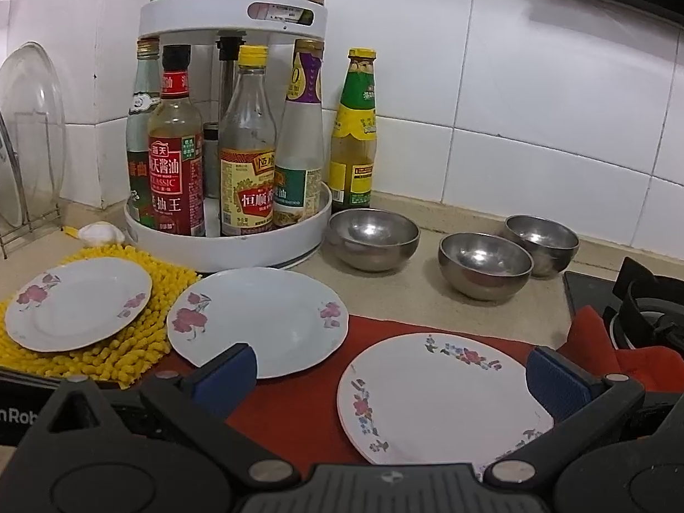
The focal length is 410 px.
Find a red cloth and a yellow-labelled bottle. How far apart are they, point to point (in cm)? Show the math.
Red cloth: pixel (657, 366), depth ≈ 32.7 cm
Yellow-labelled bottle: pixel (352, 158), depth ≈ 59.2 cm
Offset in the image plane ≈ 40.1 cm
Depth offset = 59.2 − 32.7 = 26.5 cm
Straight-line distance = √(offset in the image plane² + depth offset²) = √(40.1² + 26.5²) = 48.1 cm
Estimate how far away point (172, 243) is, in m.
0.42
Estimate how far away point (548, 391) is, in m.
0.11
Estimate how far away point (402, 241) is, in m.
0.55
